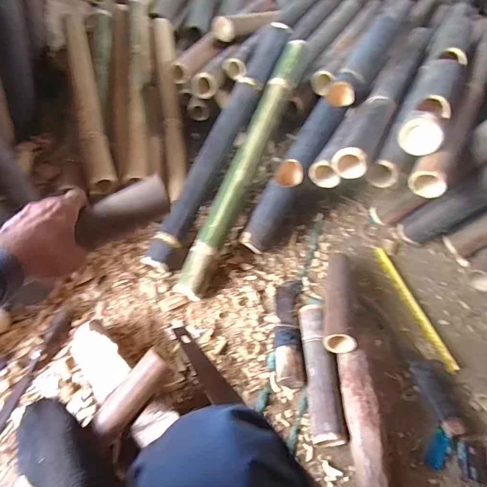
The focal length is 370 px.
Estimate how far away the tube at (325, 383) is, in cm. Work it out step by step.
Edges: (315, 304), (330, 446)
Physical size ≈ 26.5 cm
Size in the image = √((330 - 315)² + (446 - 304)²) = 143 px
Depth = focal length · physical size / size in the image = 370 · 26.5 / 143 = 68.6 cm
